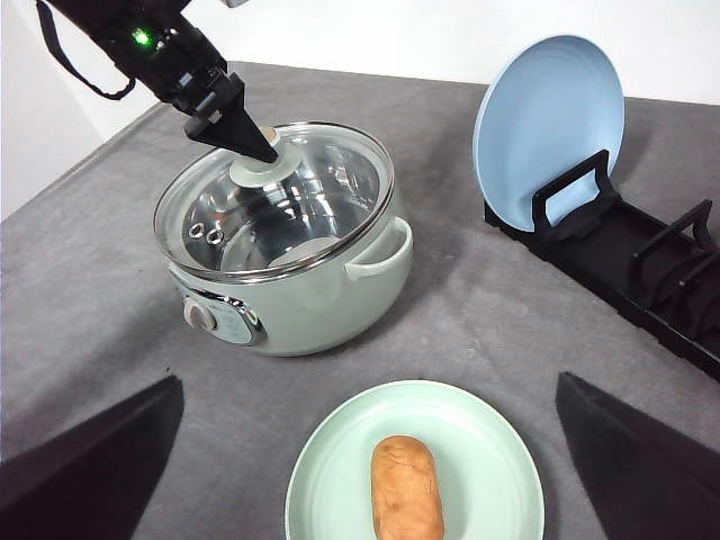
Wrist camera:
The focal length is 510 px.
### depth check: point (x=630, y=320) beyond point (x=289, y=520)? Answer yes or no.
yes

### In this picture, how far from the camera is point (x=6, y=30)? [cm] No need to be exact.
125 cm

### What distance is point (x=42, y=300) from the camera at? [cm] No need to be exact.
67 cm

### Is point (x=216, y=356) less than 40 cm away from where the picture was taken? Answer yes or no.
no

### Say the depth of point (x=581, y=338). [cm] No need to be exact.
49 cm

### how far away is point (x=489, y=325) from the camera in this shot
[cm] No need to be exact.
52 cm

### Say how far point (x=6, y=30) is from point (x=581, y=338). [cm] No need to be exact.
149 cm

